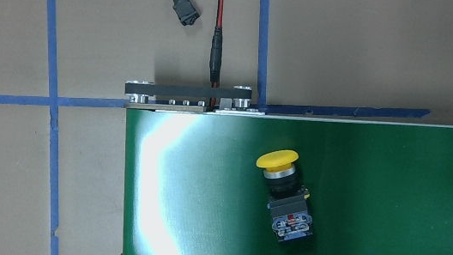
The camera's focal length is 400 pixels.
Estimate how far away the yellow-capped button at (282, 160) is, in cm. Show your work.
Real size ≈ 3.9 cm
Endpoints: (257, 165), (298, 157)
Apparent size = √((298 - 257)² + (165 - 157)²) = 42 px
Distance = focal length · real size / apparent size = 400 · 3.9 / 42 = 37.1 cm
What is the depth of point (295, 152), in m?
0.375
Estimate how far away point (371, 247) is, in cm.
38.0
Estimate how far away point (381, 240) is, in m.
0.379
